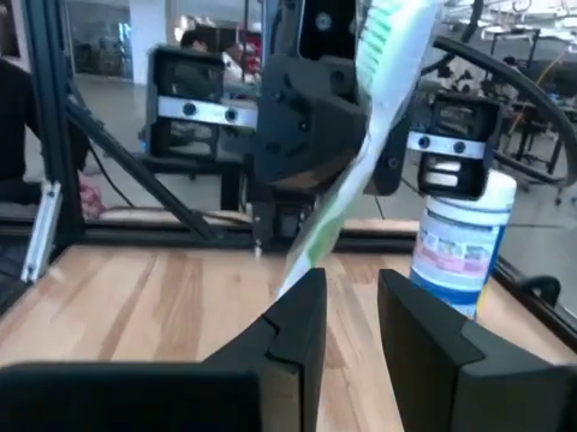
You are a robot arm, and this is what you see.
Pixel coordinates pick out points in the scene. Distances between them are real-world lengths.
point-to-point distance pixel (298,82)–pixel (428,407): 145 mm
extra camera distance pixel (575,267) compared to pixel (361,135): 2658 mm
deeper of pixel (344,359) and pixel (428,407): Pixel (344,359)
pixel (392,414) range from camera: 390 mm
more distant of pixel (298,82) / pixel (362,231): Pixel (362,231)
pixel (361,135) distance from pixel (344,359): 385 mm
